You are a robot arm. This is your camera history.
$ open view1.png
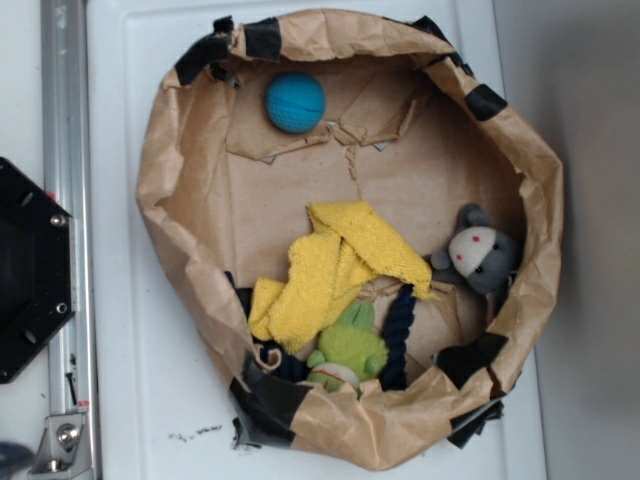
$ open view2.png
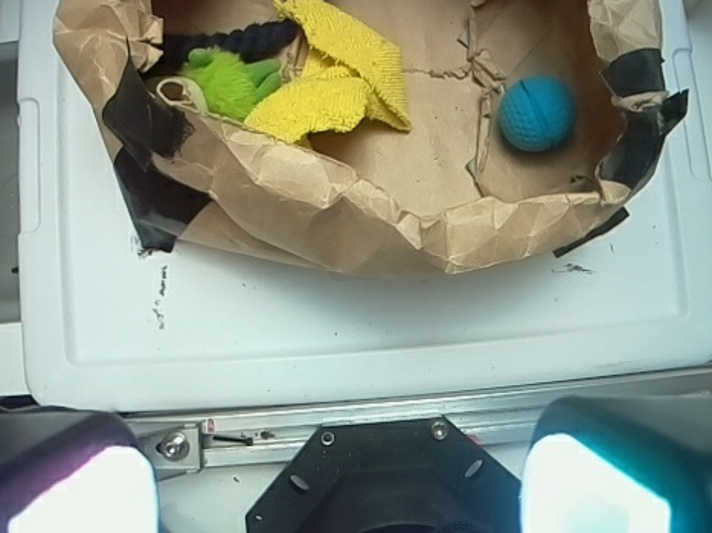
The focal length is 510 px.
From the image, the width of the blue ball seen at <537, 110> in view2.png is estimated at 41 millimeters.
